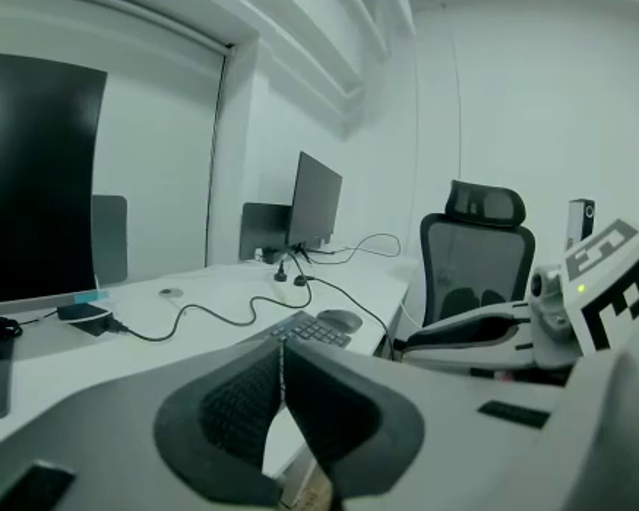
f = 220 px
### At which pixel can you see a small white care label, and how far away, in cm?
No small white care label in this image.

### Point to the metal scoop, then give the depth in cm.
Not in the image.

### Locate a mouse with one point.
(342,320)

